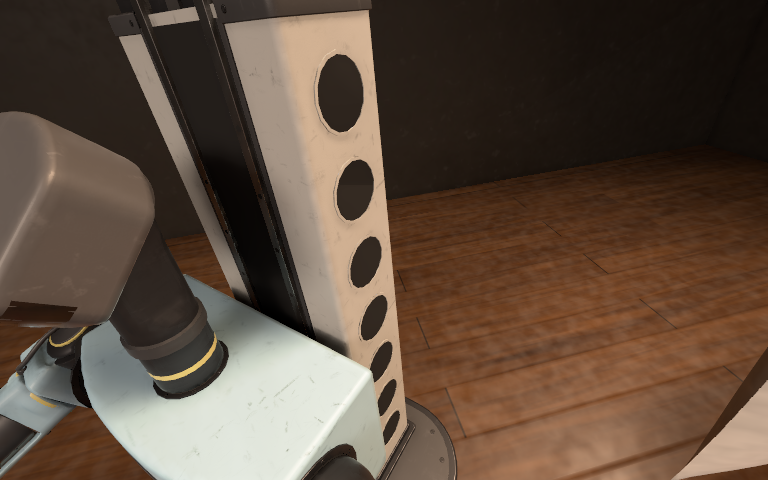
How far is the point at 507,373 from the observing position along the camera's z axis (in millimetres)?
981

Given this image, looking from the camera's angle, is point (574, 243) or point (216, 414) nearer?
point (216, 414)

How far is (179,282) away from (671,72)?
2618 millimetres

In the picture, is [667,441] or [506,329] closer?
[667,441]

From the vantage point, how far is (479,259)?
143.4cm

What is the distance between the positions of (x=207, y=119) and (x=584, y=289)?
1.317 meters

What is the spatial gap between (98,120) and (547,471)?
2.029 metres

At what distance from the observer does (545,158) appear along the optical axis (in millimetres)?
2044

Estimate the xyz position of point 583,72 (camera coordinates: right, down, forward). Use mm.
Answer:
(1062, -891, 1814)

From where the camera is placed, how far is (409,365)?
1032 millimetres

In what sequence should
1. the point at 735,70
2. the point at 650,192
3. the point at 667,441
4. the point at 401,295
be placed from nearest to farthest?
1. the point at 667,441
2. the point at 401,295
3. the point at 650,192
4. the point at 735,70

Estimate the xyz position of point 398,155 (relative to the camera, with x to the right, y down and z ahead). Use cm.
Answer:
(7.8, -45.6, 183.8)

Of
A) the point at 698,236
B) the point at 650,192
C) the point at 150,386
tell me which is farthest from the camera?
the point at 650,192

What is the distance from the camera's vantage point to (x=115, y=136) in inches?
59.53

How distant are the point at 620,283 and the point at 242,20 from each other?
1432 mm

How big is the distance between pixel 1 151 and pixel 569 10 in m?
2.104

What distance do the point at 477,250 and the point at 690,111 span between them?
5.880ft

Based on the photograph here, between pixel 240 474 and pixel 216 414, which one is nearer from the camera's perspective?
pixel 240 474

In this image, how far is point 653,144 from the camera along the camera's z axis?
2.159 metres

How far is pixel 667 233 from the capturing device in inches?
57.93

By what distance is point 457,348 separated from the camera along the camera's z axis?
1.068 m

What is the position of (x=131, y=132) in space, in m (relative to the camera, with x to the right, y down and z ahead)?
(-1.124, -0.478, 1.517)

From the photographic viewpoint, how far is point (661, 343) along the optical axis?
102.0cm
